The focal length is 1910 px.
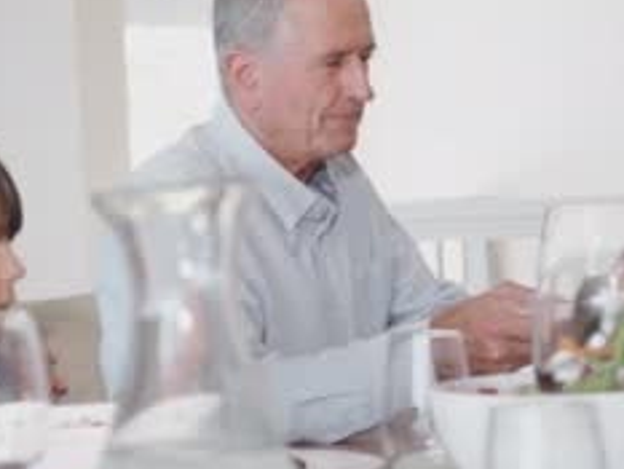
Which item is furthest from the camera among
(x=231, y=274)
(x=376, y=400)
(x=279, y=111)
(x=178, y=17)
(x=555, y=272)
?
(x=178, y=17)

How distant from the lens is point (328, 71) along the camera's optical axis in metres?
2.86

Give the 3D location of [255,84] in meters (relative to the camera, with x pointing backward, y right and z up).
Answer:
(-2.87, -0.08, 0.23)

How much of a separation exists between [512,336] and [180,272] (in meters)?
1.47

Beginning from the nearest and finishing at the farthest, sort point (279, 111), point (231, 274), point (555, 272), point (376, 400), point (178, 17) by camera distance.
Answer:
point (231, 274) < point (555, 272) < point (376, 400) < point (279, 111) < point (178, 17)

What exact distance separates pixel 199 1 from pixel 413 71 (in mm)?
642

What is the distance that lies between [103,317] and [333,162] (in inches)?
26.7

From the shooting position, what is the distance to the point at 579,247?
63.2 inches

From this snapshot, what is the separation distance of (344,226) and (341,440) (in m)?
0.82

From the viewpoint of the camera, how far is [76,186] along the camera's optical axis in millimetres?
4050

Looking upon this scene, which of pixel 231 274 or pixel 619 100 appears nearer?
pixel 231 274

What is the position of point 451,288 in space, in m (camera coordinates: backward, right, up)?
(-3.13, 0.23, -0.09)

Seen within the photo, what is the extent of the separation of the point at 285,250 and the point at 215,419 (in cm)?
181

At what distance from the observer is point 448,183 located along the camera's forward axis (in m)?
5.10

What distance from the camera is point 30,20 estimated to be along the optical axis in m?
4.07

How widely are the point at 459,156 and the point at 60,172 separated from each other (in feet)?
4.57

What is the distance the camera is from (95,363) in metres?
2.60

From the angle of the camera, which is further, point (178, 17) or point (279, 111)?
point (178, 17)

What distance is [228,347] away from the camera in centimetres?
100

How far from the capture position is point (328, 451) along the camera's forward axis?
6.17ft

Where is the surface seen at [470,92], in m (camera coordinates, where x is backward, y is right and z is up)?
(-5.07, 0.42, 0.38)

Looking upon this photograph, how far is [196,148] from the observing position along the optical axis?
111 inches

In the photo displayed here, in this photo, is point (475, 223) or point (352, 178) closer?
point (352, 178)
